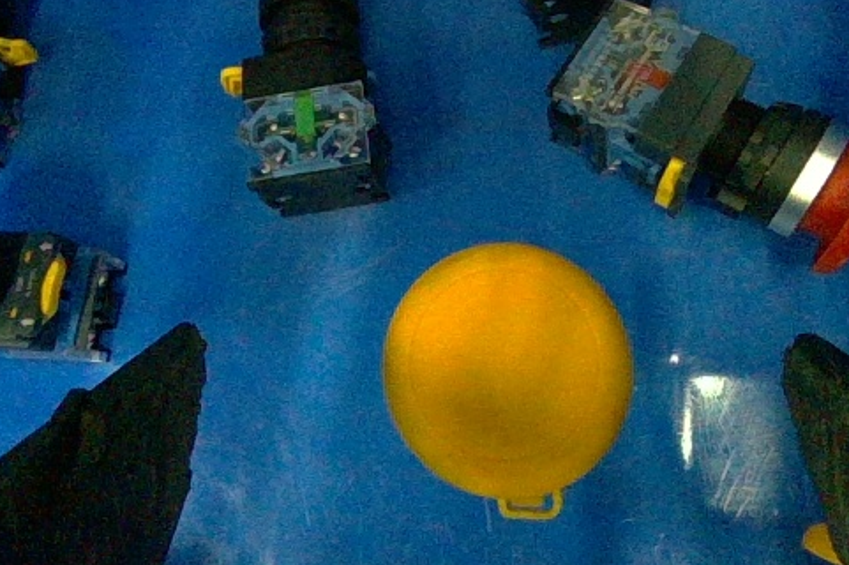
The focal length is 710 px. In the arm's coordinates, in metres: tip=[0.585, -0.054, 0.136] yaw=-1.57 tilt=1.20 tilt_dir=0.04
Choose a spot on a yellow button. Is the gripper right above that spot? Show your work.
Yellow button: at (507, 368)
Spot straight below the gripper: (484, 342)
Gap right in the image ≈ 0.003 m
Gap up in the image ≈ -0.003 m
Image right, in the arm's axes = (cos(yaw), sin(yaw)) = (cos(-1.57), sin(-1.57)) = (0.001, -1.000)
Image up, in the arm's axes = (-sin(yaw), cos(yaw)) = (1.000, 0.001)
Move = gap right × image right + gap up × image up = 0.003 × (0.001, -1.000) + (-0.003) × (1.000, 0.001) = (-0.003, -0.003) m
Goal = tip + move = (0.585, -0.054) + (-0.003, -0.003) = (0.582, -0.057) m
Distance to move = √((-0.003)² + (-0.003)²) = 0.004 m
Lined up (within 0.02 m)? 0.004 < 0.02, so yes
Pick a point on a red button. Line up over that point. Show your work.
Red button: at (775, 159)
Spot straight below the gripper: (484, 342)
Gap right in the image ≈ 0.067 m
Gap up in the image ≈ 0.056 m
Image right, in the arm's axes = (cos(yaw), sin(yaw)) = (cos(-1.57), sin(-1.57)) = (0.001, -1.000)
Image up, in the arm's axes = (-sin(yaw), cos(yaw)) = (1.000, 0.001)
Move = gap right × image right + gap up × image up = 0.067 × (0.001, -1.000) + 0.056 × (1.000, 0.001) = (0.056, -0.067) m
Goal = tip + move = (0.585, -0.054) + (0.056, -0.067) = (0.641, -0.121) m
Distance to move = √(0.056² + (-0.067)²) = 0.087 m
Lined up before moving (within 0.02 m)? 0.087 ≥ 0.02, so no
